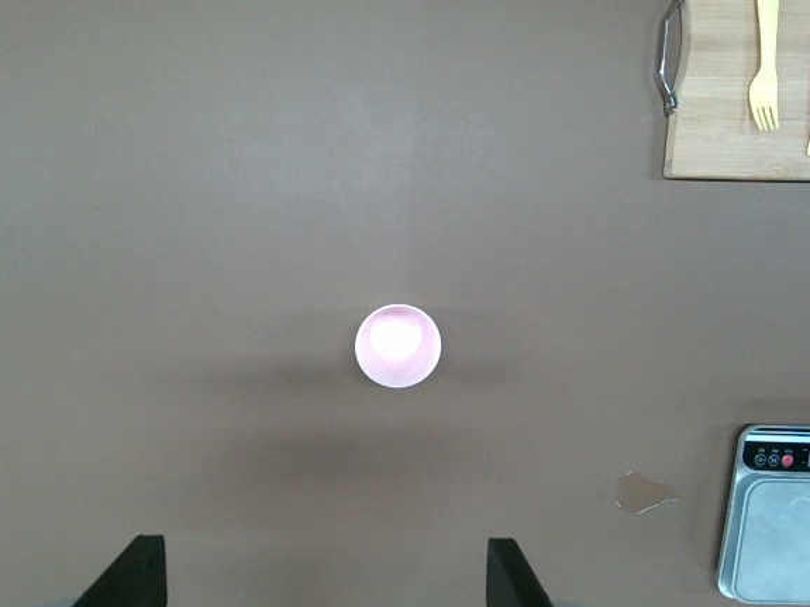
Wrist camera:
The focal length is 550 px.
**Question:** Identify whether the cup is left or right of the gripper in the image.
**Answer:** right

**Question:** Give the along-axis distance from the fingertip plane to the cup. (in cm)
**Answer:** 40.4

